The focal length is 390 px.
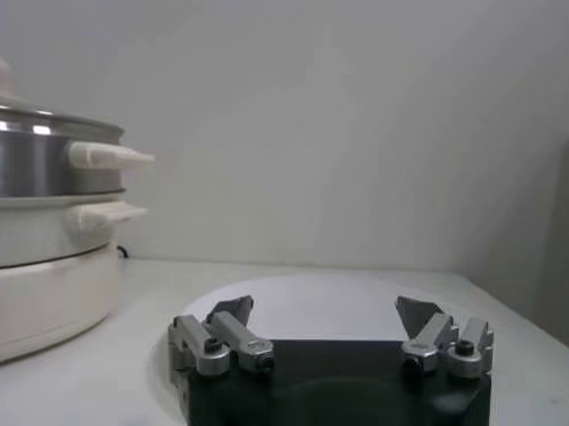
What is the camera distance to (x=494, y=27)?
2.154 feet

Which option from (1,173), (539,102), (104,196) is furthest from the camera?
(539,102)

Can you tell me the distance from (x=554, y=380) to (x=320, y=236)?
1.450 ft

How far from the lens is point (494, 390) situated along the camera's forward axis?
0.32 meters

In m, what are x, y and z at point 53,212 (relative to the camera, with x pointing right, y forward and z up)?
(-0.206, 0.356, 0.000)

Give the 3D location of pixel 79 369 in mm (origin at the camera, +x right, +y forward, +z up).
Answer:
(-177, 340, -136)

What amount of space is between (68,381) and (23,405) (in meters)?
0.04

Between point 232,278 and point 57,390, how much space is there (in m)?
0.34

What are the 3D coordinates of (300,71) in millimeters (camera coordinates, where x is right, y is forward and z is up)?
(30, 691, 254)

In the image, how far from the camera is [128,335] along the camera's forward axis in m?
0.41

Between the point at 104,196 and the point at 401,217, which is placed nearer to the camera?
the point at 104,196

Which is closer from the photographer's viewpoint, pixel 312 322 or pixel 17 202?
pixel 17 202

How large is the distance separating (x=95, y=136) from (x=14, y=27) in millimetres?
527

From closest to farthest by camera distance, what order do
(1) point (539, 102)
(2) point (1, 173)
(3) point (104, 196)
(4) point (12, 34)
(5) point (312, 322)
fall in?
(2) point (1, 173) < (3) point (104, 196) < (5) point (312, 322) < (1) point (539, 102) < (4) point (12, 34)

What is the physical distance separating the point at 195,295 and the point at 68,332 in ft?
0.59

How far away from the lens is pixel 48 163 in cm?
34.6

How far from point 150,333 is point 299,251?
36.0cm

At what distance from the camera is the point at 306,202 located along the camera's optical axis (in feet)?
2.35

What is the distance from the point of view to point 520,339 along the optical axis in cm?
41.5

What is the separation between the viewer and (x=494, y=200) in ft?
2.27

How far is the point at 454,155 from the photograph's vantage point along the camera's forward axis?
686mm

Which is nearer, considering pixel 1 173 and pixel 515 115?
pixel 1 173

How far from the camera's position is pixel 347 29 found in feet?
2.22
